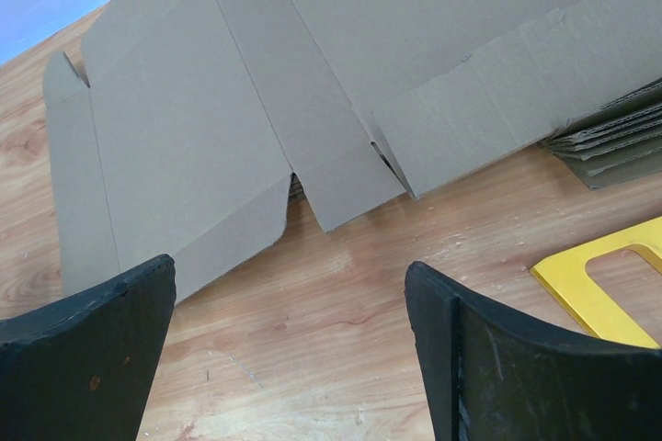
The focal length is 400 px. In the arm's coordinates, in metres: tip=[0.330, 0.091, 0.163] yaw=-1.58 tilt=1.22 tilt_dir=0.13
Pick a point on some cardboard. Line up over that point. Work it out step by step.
Cardboard: at (588, 52)
Spot straight below the gripper: (369, 304)
Gap right in the image ≈ 0.141 m
Gap up in the image ≈ 0.122 m
Image right, in the arm's axes = (cos(yaw), sin(yaw)) = (cos(-1.58), sin(-1.58)) = (-0.009, -1.000)
Image up, in the arm's axes = (-sin(yaw), cos(yaw)) = (1.000, -0.009)
Move = gap right · image right + gap up · image up = 0.141 · (-0.009, -1.000) + 0.122 · (1.000, -0.009) = (0.121, -0.142) m
Goal = tip + move = (0.330, 0.091) + (0.121, -0.142) = (0.451, -0.051) m
Length of the move = √(0.121² + (-0.142)²) = 0.187 m
Lined up before the move (within 0.02 m)? 0.187 ≥ 0.02, so no
